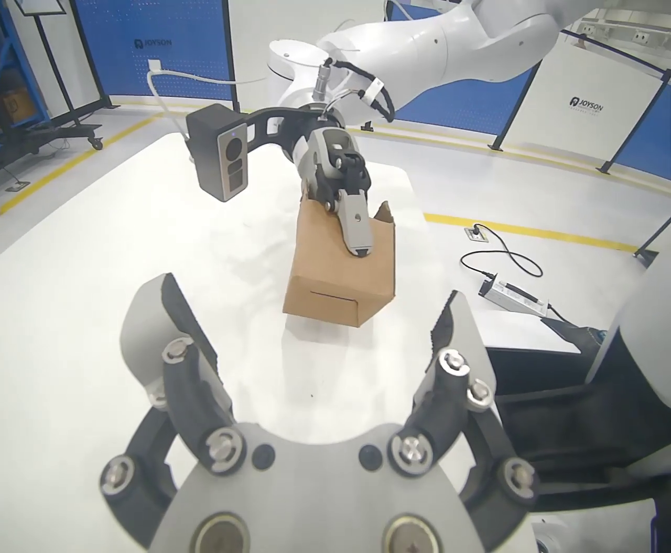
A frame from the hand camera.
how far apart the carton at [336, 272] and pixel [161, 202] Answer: 14.3 inches
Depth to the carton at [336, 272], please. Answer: 7.5 inches
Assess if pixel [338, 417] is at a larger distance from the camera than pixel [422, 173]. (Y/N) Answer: N
